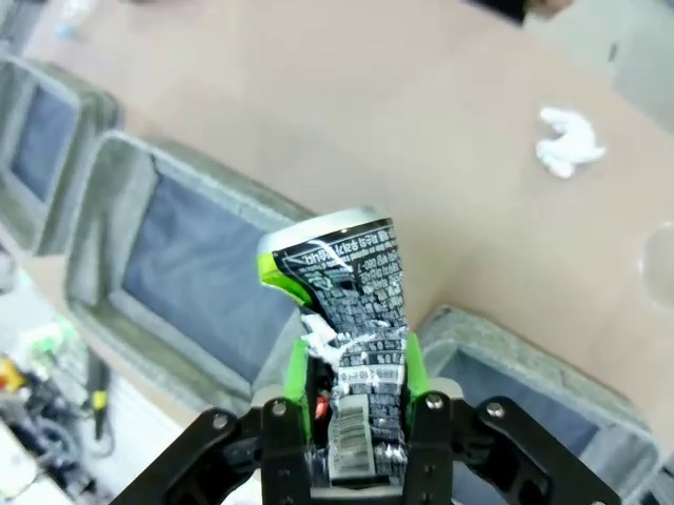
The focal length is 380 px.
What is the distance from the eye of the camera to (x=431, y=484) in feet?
0.244

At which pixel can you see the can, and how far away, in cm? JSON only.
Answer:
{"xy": [347, 304], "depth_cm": 11.9}

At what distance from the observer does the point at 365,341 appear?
4.70 inches

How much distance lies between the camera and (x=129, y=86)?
16.33 inches

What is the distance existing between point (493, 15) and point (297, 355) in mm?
378

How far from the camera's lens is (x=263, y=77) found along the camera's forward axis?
0.374m

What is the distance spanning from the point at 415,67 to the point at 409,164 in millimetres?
99

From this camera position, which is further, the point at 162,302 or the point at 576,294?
the point at 162,302

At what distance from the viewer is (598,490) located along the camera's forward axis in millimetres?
64

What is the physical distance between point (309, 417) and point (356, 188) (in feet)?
0.923

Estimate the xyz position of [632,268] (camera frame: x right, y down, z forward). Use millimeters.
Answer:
(296, 7, 307)

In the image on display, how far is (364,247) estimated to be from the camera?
0.381 ft

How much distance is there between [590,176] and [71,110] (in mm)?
655

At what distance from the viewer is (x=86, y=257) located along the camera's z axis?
1.254 ft

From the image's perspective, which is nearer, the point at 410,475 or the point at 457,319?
the point at 410,475

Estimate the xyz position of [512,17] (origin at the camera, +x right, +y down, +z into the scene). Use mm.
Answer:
(180, -250, 310)

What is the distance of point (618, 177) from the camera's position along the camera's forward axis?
302 millimetres

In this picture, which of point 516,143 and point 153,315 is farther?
point 153,315
